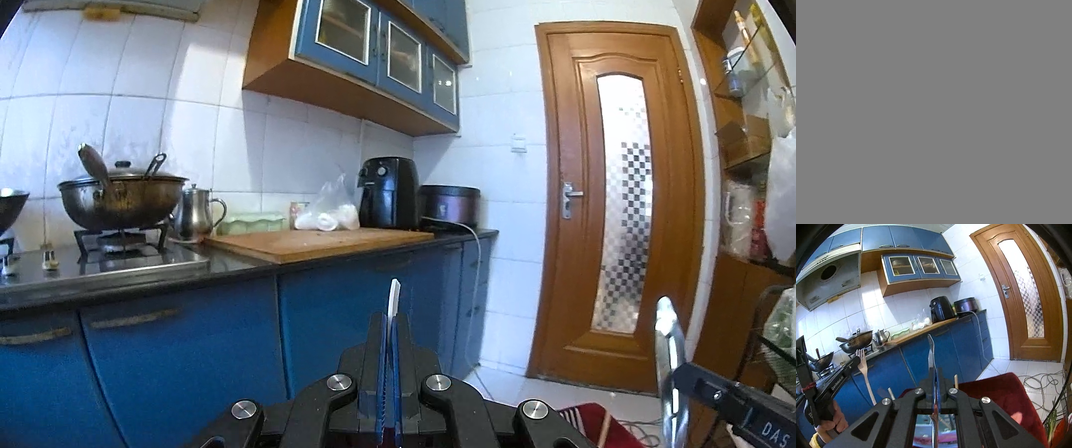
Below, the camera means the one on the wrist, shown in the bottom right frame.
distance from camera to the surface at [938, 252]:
1033 millimeters
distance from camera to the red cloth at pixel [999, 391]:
306 millimeters
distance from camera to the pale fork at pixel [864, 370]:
193 millimeters
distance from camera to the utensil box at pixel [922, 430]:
157 millimeters
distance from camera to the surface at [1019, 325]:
1008 millimeters
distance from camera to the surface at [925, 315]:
1118 millimeters
